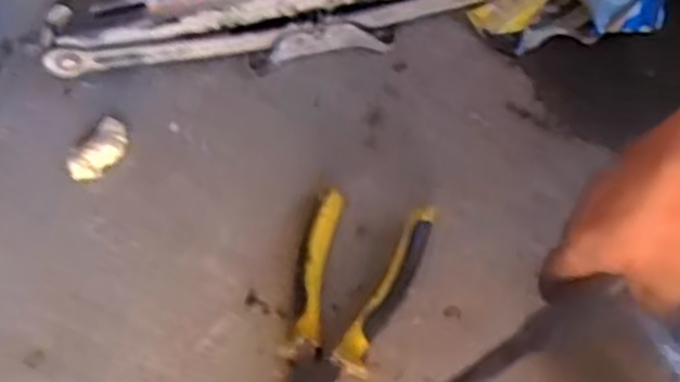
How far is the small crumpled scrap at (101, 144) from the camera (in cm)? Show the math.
Edge pixels: (124, 122), (71, 178)
Physical size: about 5.8 cm
Size in the image = sqrt((124 - 71)^2 + (178 - 122)^2) = 77 px
Focal length: about 850 px
Distance = focal length * physical size / size in the image = 850 * 5.8 / 77 = 64.0 cm
